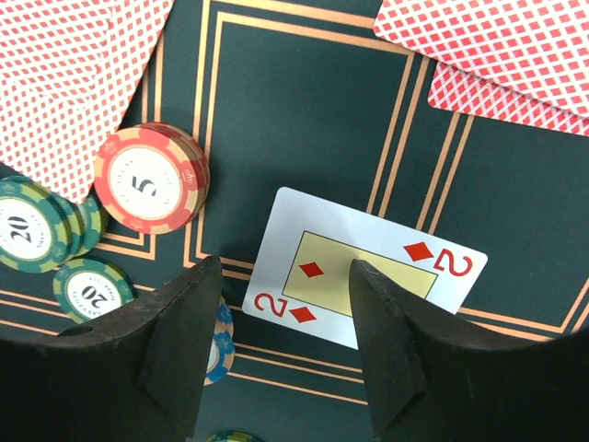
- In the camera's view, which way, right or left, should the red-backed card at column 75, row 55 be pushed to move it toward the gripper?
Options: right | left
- right
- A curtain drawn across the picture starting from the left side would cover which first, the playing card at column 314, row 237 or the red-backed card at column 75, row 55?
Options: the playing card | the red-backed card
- the red-backed card
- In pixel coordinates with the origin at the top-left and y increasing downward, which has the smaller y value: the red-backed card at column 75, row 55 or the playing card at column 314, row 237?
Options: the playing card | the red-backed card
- the red-backed card
